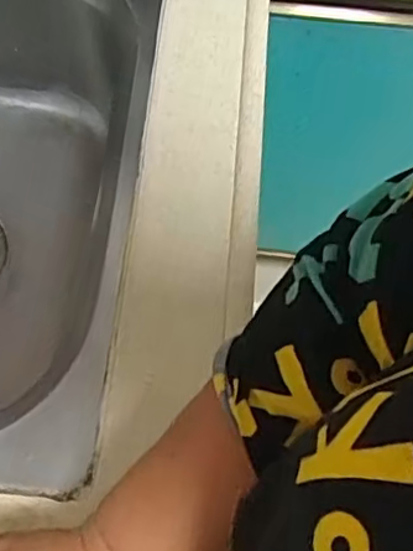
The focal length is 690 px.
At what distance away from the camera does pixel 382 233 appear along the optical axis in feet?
1.04

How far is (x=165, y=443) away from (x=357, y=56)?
0.61m

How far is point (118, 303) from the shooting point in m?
0.50

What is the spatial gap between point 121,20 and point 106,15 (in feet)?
0.06

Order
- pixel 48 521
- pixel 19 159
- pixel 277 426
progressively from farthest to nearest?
pixel 19 159 → pixel 48 521 → pixel 277 426

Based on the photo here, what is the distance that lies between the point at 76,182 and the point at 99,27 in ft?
0.53

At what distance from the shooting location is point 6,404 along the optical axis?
65.0 cm

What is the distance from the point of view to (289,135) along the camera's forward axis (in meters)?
0.96

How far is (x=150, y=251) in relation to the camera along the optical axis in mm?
512

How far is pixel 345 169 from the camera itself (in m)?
1.01

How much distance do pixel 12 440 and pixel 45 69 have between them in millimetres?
464

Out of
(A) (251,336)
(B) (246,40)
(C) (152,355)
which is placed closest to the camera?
(A) (251,336)

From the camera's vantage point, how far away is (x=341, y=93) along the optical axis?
0.89 meters

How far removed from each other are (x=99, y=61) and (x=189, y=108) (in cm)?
20.8

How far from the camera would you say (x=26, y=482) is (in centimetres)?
44.7

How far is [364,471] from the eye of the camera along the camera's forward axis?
0.22m

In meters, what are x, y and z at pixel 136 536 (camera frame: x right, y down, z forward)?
(-0.035, 0.128, 0.345)

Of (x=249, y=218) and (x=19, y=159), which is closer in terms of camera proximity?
(x=249, y=218)

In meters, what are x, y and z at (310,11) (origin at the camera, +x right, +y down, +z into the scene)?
(0.113, -0.286, 0.755)

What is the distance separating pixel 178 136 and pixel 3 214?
0.945 feet

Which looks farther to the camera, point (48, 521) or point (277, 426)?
point (48, 521)

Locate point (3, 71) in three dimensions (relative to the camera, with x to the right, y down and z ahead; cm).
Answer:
(-23.4, -23.4, 77.6)

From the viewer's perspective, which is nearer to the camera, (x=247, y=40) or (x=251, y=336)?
(x=251, y=336)
